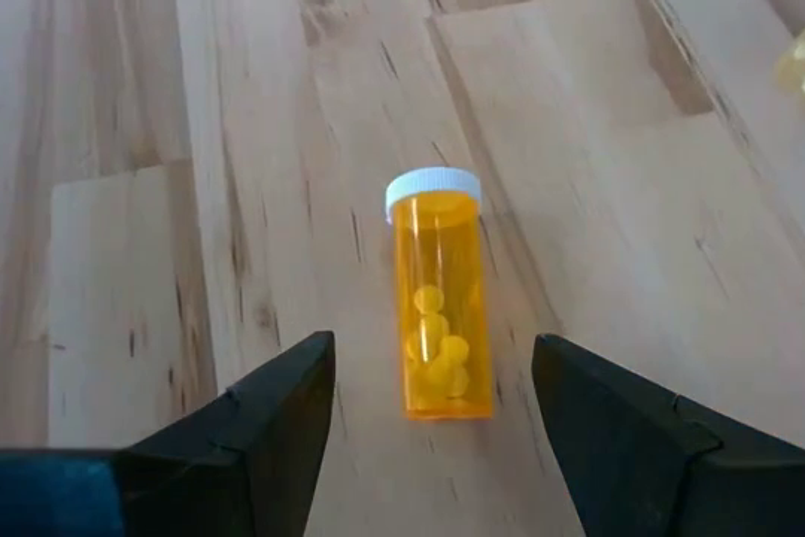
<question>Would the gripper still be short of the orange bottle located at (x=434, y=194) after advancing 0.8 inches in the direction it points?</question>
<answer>Yes</answer>
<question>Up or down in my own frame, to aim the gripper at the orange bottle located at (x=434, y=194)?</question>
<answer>Up</answer>
